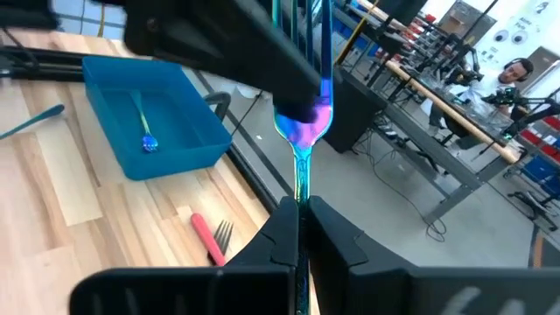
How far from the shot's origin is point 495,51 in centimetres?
364.5

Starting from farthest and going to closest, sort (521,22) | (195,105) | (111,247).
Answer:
1. (521,22)
2. (195,105)
3. (111,247)

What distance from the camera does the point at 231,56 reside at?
11.4 centimetres

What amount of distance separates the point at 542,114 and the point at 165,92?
3.178 m

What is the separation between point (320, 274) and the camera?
0.278 feet

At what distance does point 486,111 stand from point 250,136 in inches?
84.34

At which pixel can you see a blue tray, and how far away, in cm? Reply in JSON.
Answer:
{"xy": [166, 131], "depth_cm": 55.6}

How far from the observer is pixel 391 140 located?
272.2 cm

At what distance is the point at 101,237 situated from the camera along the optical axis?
36.2cm

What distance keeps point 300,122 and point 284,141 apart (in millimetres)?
2228

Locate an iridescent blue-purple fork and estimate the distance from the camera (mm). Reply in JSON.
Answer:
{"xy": [303, 131], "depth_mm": 109}

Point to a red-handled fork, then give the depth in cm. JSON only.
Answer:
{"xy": [210, 238], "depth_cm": 42.3}

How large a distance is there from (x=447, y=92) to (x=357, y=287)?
10.058ft

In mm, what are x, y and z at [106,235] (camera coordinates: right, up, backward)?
(-223, -100, -367)

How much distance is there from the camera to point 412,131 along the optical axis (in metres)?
2.616

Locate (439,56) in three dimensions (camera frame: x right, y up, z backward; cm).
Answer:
(166.7, 105.7, -289.4)

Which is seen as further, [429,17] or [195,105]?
[429,17]

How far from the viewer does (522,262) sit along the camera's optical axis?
2749mm

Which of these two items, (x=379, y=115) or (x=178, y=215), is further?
(x=379, y=115)

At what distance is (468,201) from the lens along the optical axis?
10.440ft
